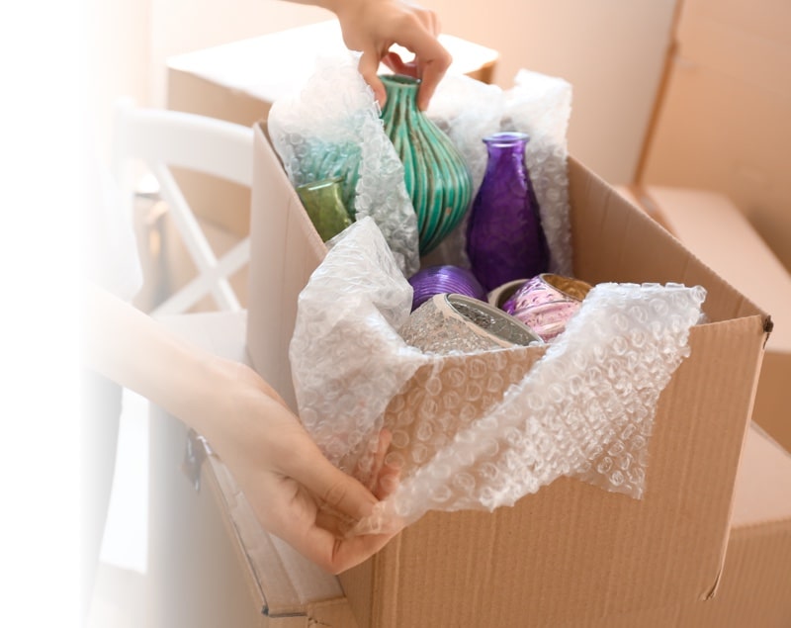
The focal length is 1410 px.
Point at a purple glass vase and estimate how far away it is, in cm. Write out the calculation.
Location: (506, 217)
Endpoints: (506, 132), (506, 282)
Size in pixels = 282 − 132 = 150 px
True size ≈ 14.2 cm
Depth = focal length × true size ÷ size in pixels = 1410 × 14.2 ÷ 150 = 133.5 cm
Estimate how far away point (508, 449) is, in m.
1.033
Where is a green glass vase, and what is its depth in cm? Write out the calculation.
Location: (425, 163)
Endpoints: (395, 74), (449, 232)
Size in pixels = √((449 − 395)² + (232 − 74)²) = 167 px
True size ≈ 15.2 cm
Depth = focal length × true size ÷ size in pixels = 1410 × 15.2 ÷ 167 = 128.3 cm
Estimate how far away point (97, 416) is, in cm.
141.8
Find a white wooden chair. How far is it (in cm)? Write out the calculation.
Location: (194, 155)
Endpoints: (162, 110), (223, 310)
Size in pixels = √((223 − 162)² + (310 − 110)²) = 209 px
True size ≈ 26.7 cm
Depth = focal length × true size ÷ size in pixels = 1410 × 26.7 ÷ 209 = 180.1 cm
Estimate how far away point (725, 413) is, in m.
1.088
